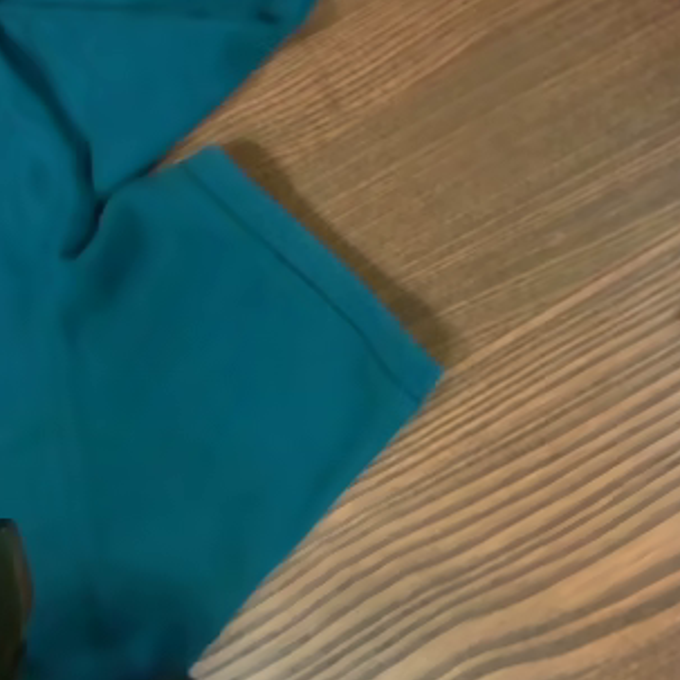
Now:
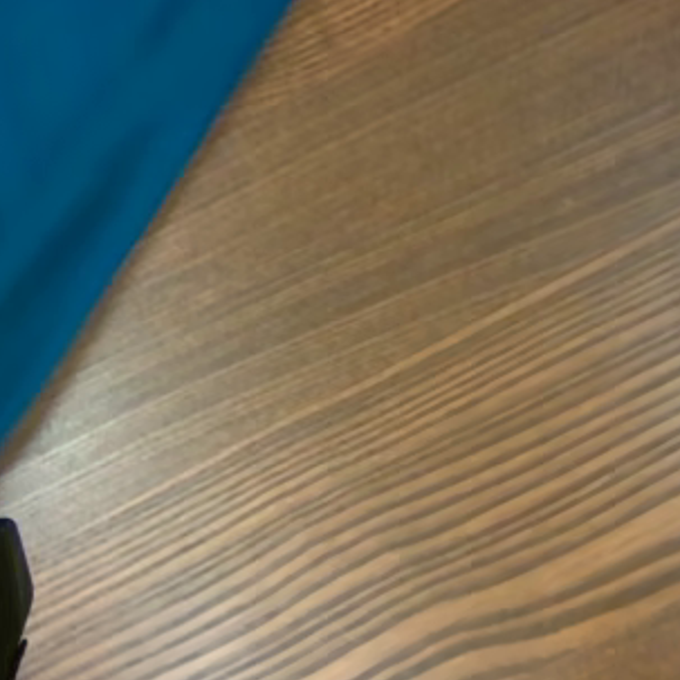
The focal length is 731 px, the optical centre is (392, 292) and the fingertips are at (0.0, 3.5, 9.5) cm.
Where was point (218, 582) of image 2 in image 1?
[253, 609]
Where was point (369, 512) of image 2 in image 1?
[390, 536]
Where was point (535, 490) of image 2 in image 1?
[547, 507]
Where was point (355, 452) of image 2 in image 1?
[376, 477]
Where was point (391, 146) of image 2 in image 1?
[395, 193]
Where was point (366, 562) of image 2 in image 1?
[391, 584]
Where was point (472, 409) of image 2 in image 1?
[484, 431]
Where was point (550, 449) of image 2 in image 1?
[560, 467]
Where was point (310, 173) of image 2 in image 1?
[324, 222]
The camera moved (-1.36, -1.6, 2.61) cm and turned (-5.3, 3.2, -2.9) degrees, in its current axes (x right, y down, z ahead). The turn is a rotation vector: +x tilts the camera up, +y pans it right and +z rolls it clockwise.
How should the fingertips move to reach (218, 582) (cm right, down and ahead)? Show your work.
In image 1: (253, 609)
Lens distortion: small
Corrected for the turn = (253, 609) rotated by (5.3, -3.2, 2.9) degrees = (202, 527)
Parallax in y = 527 − 582 = -55 px
Pixels from centre = 527 − 292 = 235 px
Depth = (focal length × move down − pixels from centre × move ahead) ÷ parallax = (731 × (-1.6) − 235 × 2.61) ÷ (-55) = (-1169.6 − 613.35) ÷ (-55) = -1782.95 ÷ (-55) = 32.4 cm
Right of the camera ≈ -7.8 cm
Down from the camera ≈ 13.0 cm
From the fingertips = (right, down, depth) − fingertips = (-7.8, 13.0, 32.4) − (0.0, 3.5, 9.5) = (-7.8, 9.5, 22.9) cm
Would closing now pinch that exact spot? no
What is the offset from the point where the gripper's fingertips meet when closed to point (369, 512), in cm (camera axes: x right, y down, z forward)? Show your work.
In image 1: (390, 536)
Lens distortion: small
Corrected for the turn = (390, 536) rotated by (5.3, -3.2, 2.9) degrees = (339, 462)
Parallax in y = 462 − 512 = -50 px
Pixels from centre = 462 − 292 = 170 px
Depth = (focal length × move down − pixels from centre × move ahead) ÷ parallax = (731 × (-1.6) − 170 × 2.61) ÷ (-50) = (-1169.6 − 443.7) ÷ (-50) = -1613.3 ÷ (-50) = 32.3 cm
Right of the camera = (x − centre x) × depth ÷ focal length = (369 − 392) × 32.3 ÷ 731 = -1.0 cm
Down from the camera = (y − centre y) × depth ÷ focal length = (512 − 292) × 32.3 ÷ 731 = 9.7 cm
From the fingertips = (right, down, depth) − fingertips = (-1.0, 9.7, 32.3) − (0.0, 3.5, 9.5) = (-1.0, 6.2, 22.8) cm
Would closing now pinch that exact spot? no
